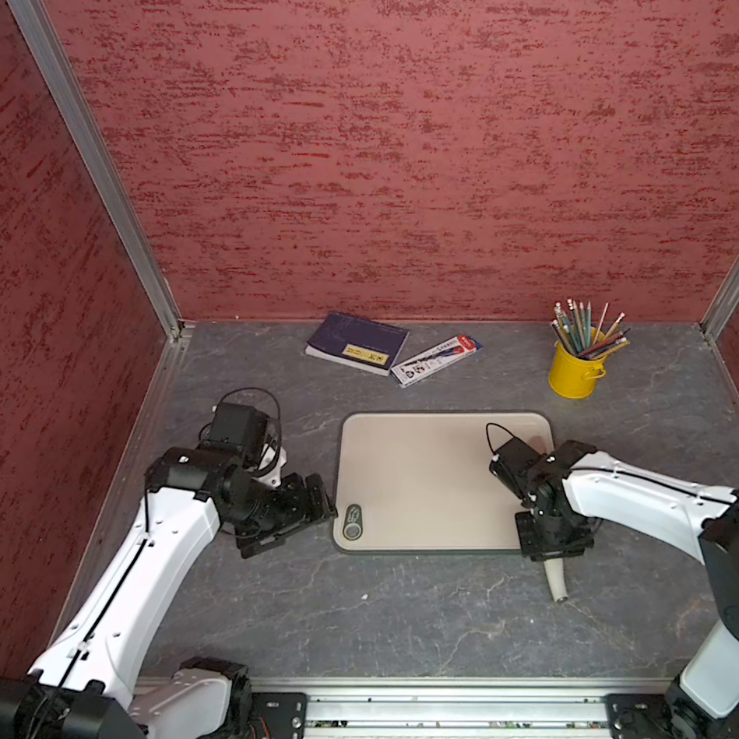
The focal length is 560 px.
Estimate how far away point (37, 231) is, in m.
0.830
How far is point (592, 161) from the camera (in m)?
0.970
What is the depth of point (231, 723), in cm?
66.3
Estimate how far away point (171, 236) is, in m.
1.101
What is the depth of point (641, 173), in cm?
98.9
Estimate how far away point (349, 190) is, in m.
1.016
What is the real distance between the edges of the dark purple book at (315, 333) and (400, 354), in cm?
18.9
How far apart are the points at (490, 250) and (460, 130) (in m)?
0.262
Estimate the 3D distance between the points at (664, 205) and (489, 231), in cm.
32.4
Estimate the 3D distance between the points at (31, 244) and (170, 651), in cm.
62.2
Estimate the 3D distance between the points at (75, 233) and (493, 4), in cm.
73.8
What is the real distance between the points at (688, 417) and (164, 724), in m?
0.978
